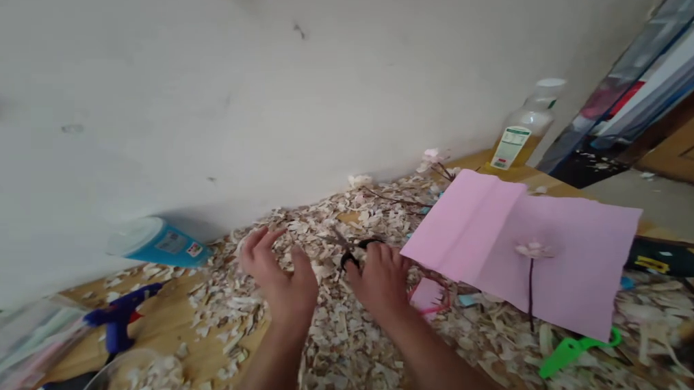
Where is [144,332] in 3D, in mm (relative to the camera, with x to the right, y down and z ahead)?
(-358, 324, 401)

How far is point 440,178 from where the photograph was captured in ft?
1.717

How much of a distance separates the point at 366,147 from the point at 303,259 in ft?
1.133

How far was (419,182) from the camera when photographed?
528 millimetres

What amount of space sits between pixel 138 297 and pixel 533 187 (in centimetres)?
82.0

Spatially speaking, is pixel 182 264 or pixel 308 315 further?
pixel 182 264

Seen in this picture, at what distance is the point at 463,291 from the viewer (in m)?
0.326

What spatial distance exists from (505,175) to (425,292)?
39.4 cm

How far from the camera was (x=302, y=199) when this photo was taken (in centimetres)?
52.8

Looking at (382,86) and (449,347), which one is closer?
(449,347)

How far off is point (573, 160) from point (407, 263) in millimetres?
1746

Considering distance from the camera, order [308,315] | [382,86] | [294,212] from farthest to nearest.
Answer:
[294,212] > [382,86] > [308,315]

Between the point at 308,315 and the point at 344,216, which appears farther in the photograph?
the point at 344,216

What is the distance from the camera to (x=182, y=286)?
456 mm

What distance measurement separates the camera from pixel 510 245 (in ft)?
1.058

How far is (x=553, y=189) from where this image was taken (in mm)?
438

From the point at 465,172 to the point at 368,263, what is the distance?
0.281m

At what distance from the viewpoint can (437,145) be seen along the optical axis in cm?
51.4

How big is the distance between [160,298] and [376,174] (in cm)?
56.7

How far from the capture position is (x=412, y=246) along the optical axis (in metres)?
0.333

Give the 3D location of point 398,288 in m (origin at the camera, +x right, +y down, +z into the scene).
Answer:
(0.080, 0.191, 0.325)

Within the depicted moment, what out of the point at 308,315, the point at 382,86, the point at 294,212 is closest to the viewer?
the point at 308,315

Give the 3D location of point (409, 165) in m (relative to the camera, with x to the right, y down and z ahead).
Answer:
(0.157, -0.097, 0.539)
